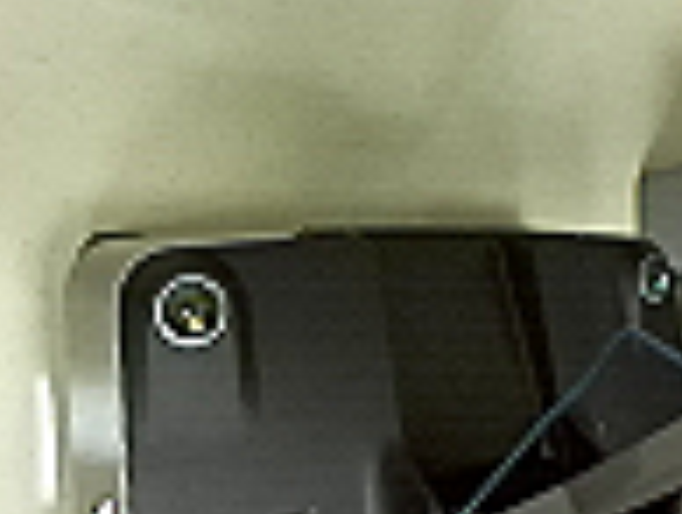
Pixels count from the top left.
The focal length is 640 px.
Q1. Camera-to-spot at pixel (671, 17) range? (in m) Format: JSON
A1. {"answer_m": 1.266}

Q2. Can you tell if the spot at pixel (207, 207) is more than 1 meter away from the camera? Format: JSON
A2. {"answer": false}

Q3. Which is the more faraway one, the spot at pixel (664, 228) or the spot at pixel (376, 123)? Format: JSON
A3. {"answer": "spot at pixel (664, 228)"}

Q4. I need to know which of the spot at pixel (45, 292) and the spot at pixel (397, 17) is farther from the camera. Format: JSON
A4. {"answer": "spot at pixel (397, 17)"}

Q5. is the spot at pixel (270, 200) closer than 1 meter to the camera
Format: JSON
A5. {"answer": true}

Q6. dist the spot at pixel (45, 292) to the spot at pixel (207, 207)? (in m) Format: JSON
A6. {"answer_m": 0.201}

